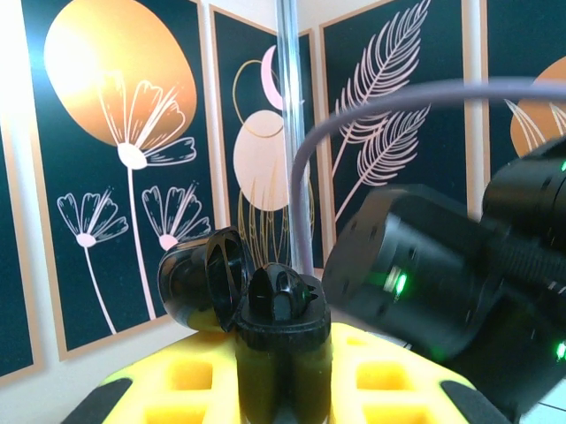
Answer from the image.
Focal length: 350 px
Does the point at (444,185) appear closer to the camera than the point at (452,307) in this picture? (yes/no) no
Along the viewing direction, how far away is the point at (149,241)? A rough figure will do. 633 millimeters
What's the distance between the point at (164,101) and the point at (159,367)? A rough figure will do. 664 millimeters
How far from the camera would you say the point at (164,101) is? A rough figure will do. 656 millimeters
how far is the point at (452,307) from the point at (401,201) in real life
A rough figure will do. 49 millimeters
Quick one: depth of the point at (401,201)? A rough figure will do. 150 millimeters
How long would a straight line from the point at (444,185) to the point at (149,241) be? A rough figure will do. 592 millimeters
What is the distance between the camera and the point at (159,367)? A rough figure will do. 70 millimeters
